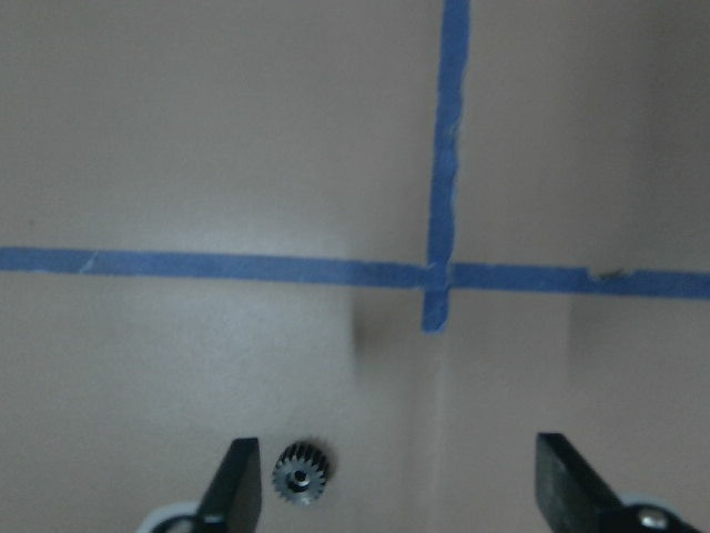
Q1. Tell me the distance from the viewpoint to the spot at pixel [140, 129]. Use centimeters.
A1. It's 19.8 cm away.

Q2. Distance of the spot at pixel [66, 441] from the lens? Use centimeters.
A2. Around 22.3 cm.

Q3. Of the two, the spot at pixel [26, 298] and the spot at pixel [618, 178], which is closest to the camera?
A3. The spot at pixel [618, 178] is closest.

Q4. i need the depth for the spot at pixel [620, 198]
Use centimeters.
A4. The depth is 18.5 cm.

Q5. Please report the distance between the lens and the spot at pixel [128, 329]. Use centimeters.
A5. It's roughly 21.2 cm from the lens.

